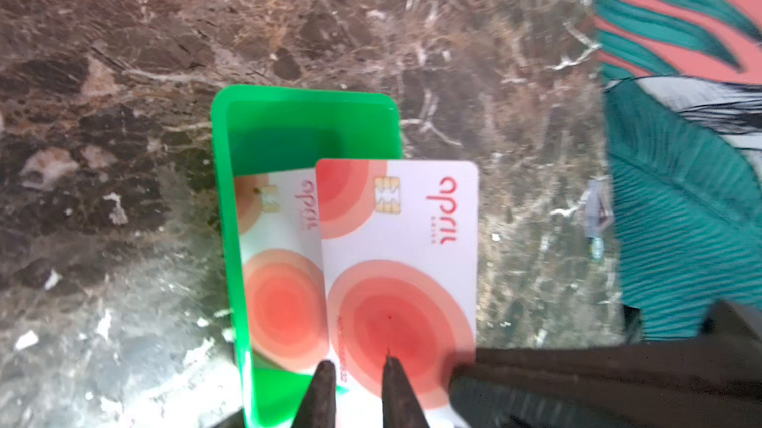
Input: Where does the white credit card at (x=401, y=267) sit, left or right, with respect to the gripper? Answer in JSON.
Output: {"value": "right"}
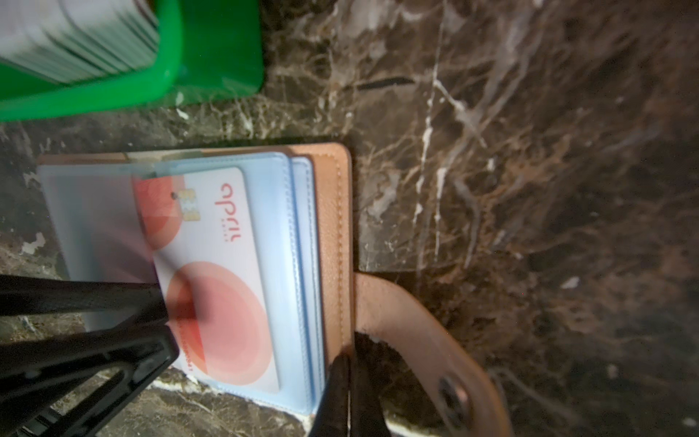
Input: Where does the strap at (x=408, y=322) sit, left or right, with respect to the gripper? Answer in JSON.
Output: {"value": "right"}
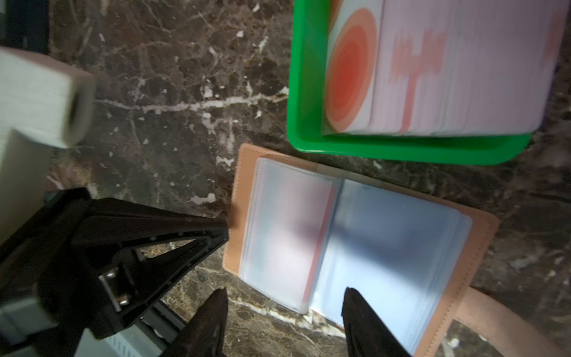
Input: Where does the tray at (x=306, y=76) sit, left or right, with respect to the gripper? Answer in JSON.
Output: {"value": "right"}
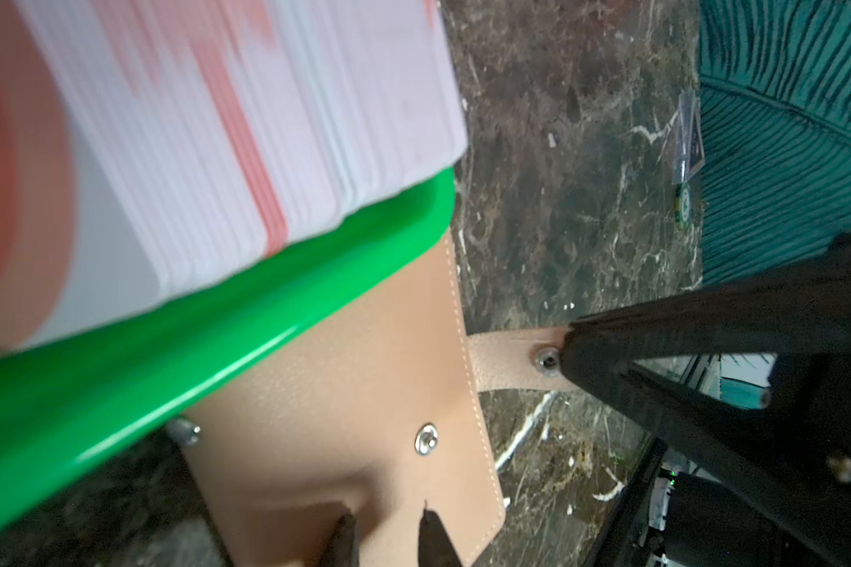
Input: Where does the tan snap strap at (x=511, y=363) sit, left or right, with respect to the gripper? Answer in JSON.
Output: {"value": "right"}
